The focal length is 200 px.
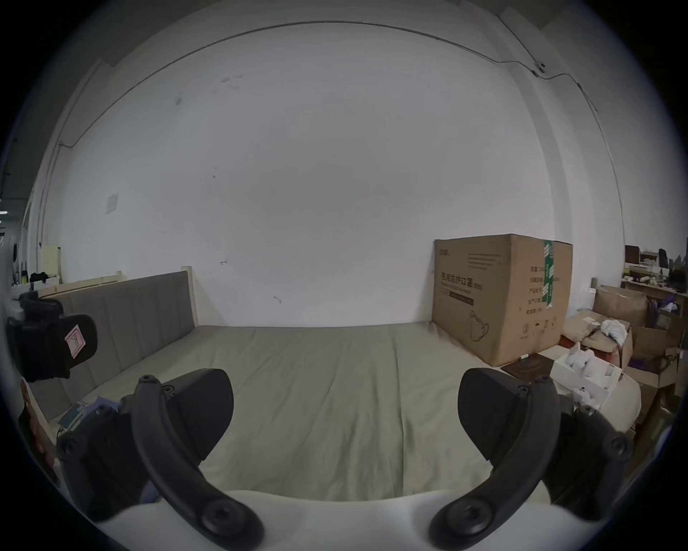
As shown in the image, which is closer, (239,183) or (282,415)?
(282,415)

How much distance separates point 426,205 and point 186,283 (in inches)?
60.29

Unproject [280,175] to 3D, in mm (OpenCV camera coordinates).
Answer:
(-365, -581, 1049)

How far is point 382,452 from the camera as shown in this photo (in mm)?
325

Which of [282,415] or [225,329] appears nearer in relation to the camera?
[282,415]

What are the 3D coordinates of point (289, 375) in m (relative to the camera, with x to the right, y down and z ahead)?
(-0.189, 0.349, 0.642)

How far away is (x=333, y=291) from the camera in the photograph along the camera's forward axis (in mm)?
1144

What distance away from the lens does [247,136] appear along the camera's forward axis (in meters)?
0.999

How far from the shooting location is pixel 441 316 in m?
1.072

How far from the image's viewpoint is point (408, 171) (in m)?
1.075

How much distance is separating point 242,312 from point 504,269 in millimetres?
1334

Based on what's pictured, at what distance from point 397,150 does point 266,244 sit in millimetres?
957

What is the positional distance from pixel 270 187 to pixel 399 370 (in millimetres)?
1125

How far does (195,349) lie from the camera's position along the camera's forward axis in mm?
763

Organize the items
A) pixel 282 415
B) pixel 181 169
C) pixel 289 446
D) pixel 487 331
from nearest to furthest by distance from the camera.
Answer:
pixel 289 446
pixel 282 415
pixel 487 331
pixel 181 169

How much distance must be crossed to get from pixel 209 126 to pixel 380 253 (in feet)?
4.879

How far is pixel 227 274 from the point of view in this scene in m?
1.096

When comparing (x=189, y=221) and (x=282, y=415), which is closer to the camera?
(x=282, y=415)

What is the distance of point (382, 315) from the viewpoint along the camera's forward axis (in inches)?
46.31

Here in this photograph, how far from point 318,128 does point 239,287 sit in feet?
3.497

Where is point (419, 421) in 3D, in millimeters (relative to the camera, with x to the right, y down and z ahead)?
(191, 368, 407)

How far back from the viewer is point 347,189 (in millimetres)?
1081

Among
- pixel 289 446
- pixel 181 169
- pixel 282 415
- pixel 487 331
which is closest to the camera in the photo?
pixel 289 446
